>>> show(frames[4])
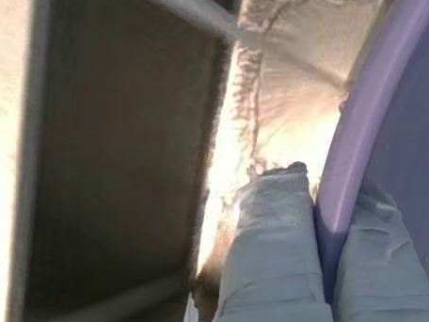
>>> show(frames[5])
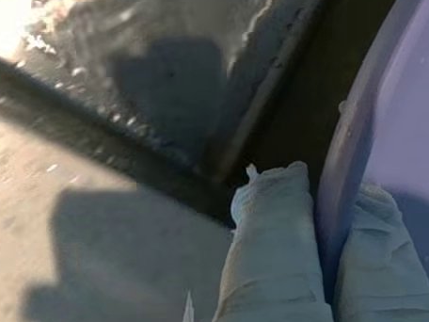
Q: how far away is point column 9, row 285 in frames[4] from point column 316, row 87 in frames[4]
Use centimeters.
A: 30.7 cm
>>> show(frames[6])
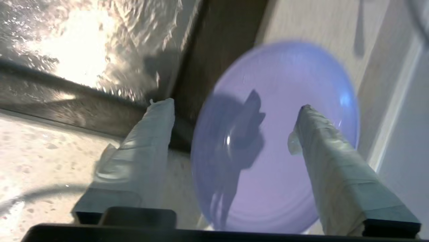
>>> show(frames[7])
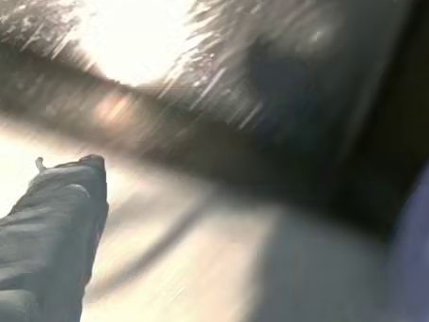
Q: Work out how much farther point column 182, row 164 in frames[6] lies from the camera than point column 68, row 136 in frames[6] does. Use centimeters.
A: 3.8 cm
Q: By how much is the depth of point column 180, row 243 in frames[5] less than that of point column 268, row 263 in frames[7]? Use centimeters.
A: 7.1 cm
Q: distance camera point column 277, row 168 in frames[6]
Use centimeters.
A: 22.8 cm
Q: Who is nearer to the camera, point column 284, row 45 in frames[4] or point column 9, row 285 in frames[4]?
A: point column 9, row 285 in frames[4]
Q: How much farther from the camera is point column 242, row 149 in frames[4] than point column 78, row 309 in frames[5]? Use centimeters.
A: 35.4 cm
